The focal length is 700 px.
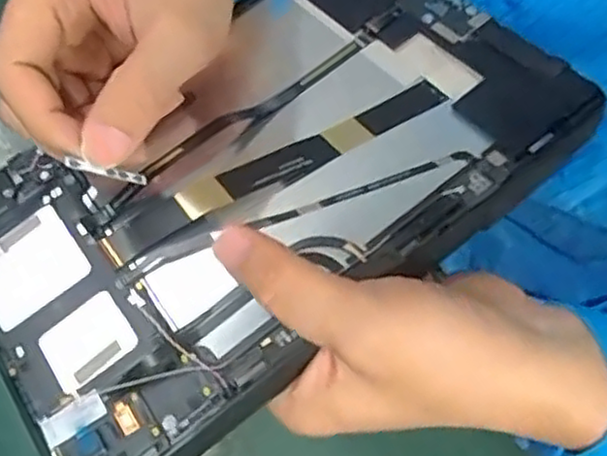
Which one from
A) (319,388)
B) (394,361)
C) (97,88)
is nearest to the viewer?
(394,361)

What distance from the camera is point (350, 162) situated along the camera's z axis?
27.7 centimetres

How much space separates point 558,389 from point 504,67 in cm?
12.1

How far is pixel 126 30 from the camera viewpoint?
0.825 feet

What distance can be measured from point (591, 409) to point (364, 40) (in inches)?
6.53

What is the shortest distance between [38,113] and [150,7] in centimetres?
5.8

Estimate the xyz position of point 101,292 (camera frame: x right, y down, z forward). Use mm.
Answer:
(-78, 25, 264)

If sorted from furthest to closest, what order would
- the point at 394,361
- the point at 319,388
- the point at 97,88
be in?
the point at 97,88
the point at 319,388
the point at 394,361

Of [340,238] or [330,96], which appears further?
[330,96]

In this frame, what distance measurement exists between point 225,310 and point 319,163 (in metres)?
0.07

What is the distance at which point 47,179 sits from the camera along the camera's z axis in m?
0.29

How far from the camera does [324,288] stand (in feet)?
0.76

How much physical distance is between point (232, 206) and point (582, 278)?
27.0 cm

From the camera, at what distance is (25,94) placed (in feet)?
0.76

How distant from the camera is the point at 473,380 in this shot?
0.24 m

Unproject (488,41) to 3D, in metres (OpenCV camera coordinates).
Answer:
(0.075, -0.077, 0.291)

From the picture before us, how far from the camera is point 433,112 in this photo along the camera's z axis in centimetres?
28.1

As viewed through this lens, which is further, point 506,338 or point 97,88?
point 97,88

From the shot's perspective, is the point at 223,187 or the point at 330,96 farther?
the point at 330,96

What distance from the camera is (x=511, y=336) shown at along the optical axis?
0.25 m

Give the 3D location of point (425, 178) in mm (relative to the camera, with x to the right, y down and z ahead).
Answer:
(45, -19, 269)

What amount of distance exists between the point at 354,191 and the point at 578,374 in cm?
9.7

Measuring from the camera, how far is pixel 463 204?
0.853ft
